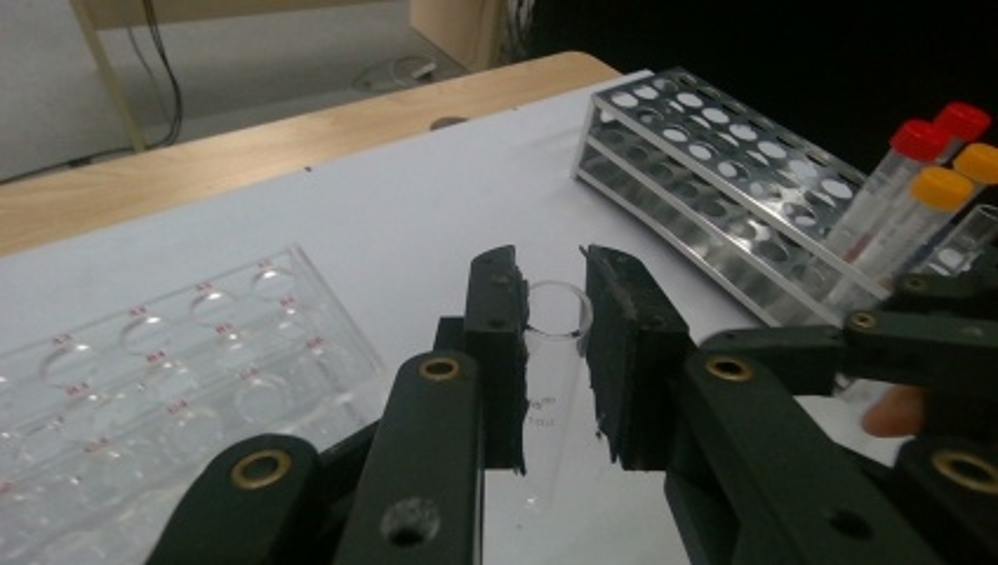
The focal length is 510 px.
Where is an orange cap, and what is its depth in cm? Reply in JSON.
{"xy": [940, 189], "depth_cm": 22.9}
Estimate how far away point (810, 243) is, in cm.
27.8
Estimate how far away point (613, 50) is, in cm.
127.3
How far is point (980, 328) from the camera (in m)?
0.135
